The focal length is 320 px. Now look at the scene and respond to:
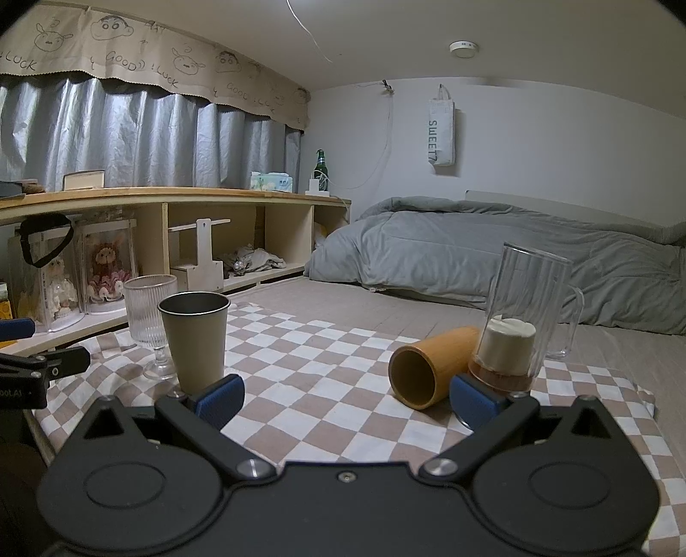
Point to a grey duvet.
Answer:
(493, 253)

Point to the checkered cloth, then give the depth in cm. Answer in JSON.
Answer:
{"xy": [322, 386], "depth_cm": 36.8}

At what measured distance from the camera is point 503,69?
1008 millimetres

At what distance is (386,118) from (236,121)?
2.344ft

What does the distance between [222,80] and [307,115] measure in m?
0.63

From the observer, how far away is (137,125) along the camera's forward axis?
2.530 ft

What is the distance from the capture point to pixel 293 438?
0.894 feet

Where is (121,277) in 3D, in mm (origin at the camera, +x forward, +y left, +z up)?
(654, 572, 51)

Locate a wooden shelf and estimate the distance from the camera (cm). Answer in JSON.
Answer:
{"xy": [172, 197], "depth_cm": 66.9}

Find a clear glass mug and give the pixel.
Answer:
(536,300)

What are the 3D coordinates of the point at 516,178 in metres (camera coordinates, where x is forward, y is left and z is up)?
(1.200, -0.739, 0.529)

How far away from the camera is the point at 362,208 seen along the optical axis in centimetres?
153.6

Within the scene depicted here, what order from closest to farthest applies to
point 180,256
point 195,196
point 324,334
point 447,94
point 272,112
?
1. point 324,334
2. point 195,196
3. point 180,256
4. point 447,94
5. point 272,112

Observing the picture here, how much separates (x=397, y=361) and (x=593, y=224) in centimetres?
121.4

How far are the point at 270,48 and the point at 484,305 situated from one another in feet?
4.39

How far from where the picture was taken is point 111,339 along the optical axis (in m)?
0.46

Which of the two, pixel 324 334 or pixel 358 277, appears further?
pixel 358 277

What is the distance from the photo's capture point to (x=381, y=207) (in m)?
1.35

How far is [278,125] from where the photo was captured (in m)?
1.39

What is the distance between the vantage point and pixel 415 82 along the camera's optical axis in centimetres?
126.9

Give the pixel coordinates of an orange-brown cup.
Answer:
(431, 369)

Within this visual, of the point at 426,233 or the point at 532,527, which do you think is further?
the point at 426,233
